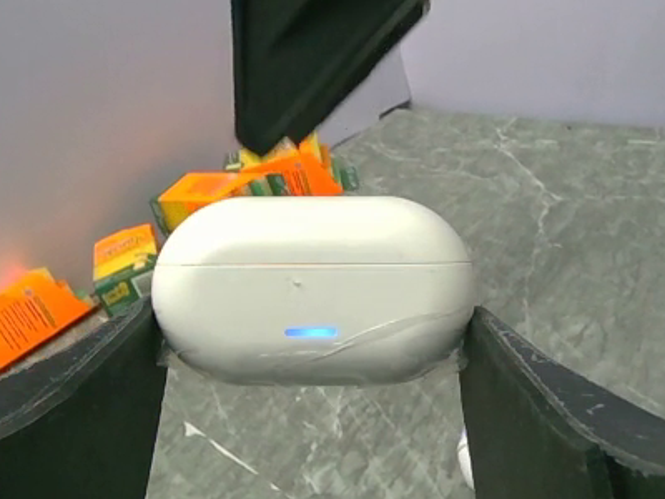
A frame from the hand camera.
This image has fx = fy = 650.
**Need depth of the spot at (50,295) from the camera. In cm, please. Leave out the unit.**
70.8

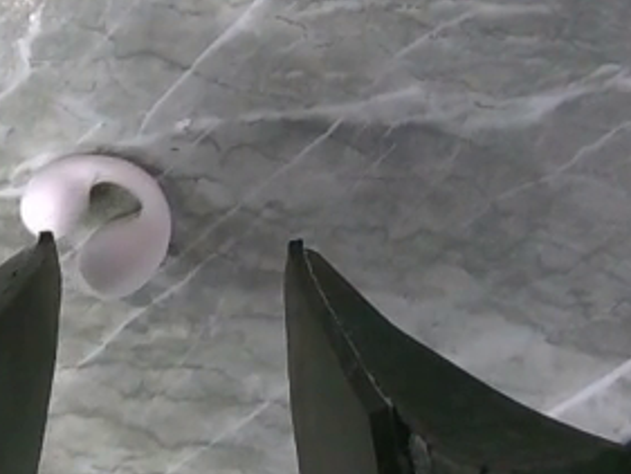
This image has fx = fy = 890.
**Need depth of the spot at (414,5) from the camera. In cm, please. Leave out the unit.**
14.7

